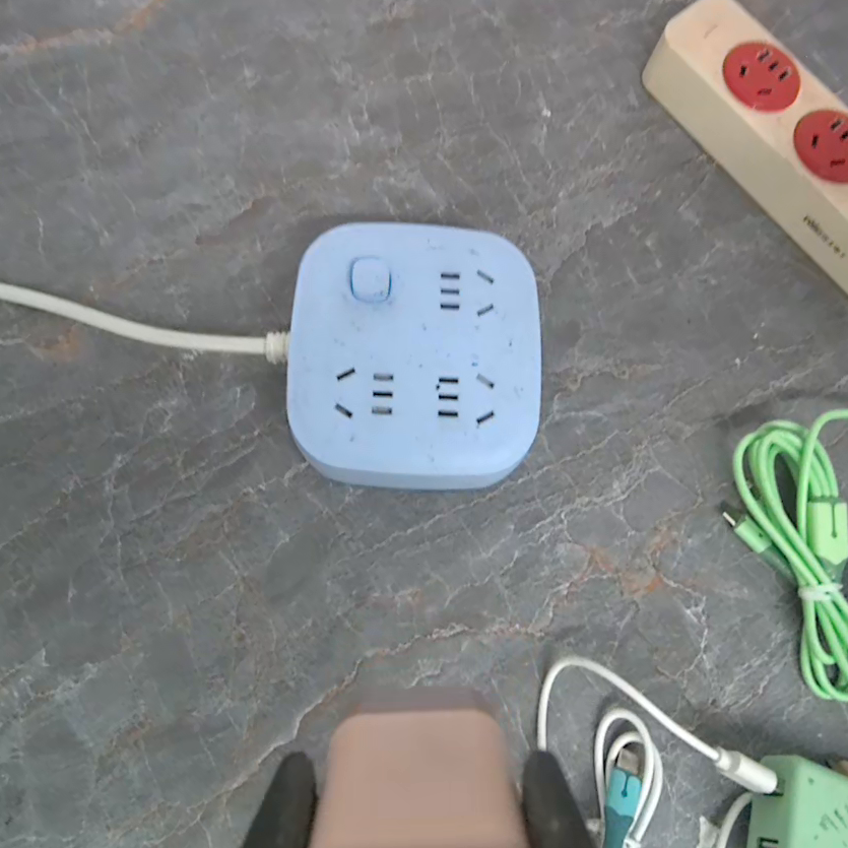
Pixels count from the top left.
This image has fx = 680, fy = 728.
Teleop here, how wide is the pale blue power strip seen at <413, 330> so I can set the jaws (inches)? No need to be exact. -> 4 in wide.
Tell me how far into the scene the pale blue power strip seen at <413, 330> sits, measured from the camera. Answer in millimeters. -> About 260 mm from the camera.
